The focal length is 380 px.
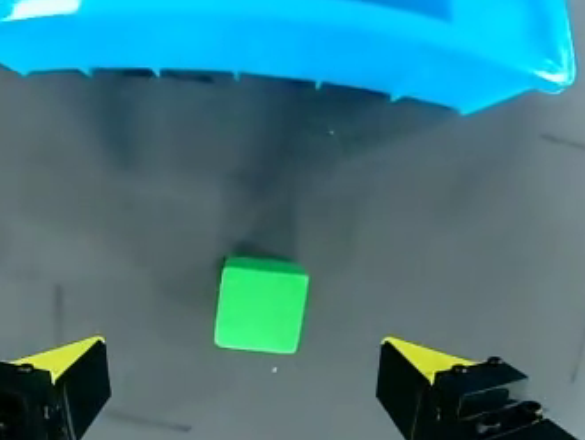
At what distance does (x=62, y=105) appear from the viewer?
5.63 inches

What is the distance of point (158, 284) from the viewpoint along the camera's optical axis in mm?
150

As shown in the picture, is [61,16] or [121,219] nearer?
[61,16]

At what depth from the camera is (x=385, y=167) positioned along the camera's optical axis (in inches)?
6.21

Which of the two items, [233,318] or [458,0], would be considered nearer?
[233,318]

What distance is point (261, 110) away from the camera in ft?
0.499

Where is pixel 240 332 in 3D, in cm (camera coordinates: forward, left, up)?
(12.6, 1.8, -3.9)

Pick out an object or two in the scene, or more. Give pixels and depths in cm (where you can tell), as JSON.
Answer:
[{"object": "green cube", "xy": [261, 307], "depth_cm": 12.6}, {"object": "blue plastic box", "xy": [243, 22]}]

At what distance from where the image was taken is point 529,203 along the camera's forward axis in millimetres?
166

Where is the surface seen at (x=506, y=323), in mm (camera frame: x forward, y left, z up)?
(167, -112, -53)

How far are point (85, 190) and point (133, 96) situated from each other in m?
0.046

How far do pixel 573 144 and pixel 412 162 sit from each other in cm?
11.2

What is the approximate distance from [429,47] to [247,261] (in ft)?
0.322

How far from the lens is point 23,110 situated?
5.54 inches

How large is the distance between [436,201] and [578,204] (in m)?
0.102

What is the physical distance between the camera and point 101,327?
0.148 meters

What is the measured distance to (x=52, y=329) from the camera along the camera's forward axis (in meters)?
0.146

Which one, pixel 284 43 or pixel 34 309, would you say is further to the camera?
pixel 34 309
